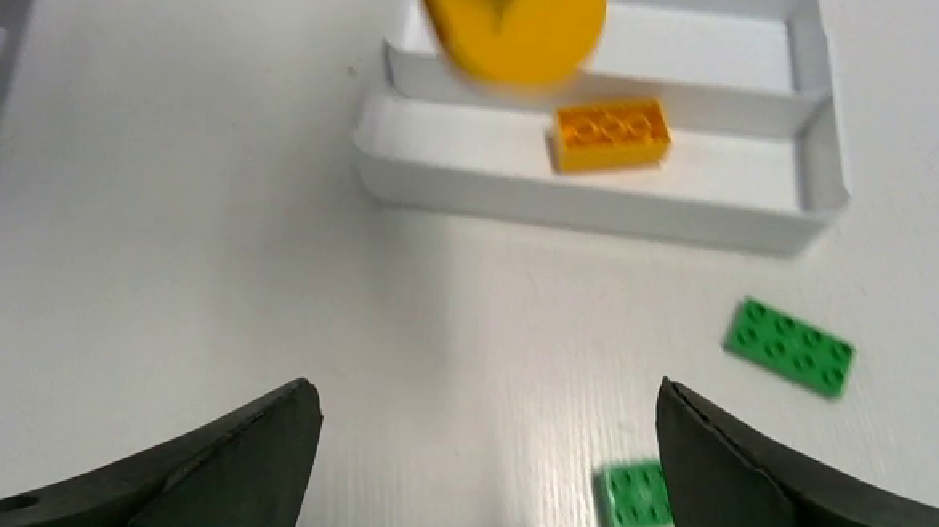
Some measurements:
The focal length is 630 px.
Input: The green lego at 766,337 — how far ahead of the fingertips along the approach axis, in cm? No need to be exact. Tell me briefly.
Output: Approximately 13 cm.
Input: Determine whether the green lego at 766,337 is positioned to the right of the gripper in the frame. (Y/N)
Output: Y.
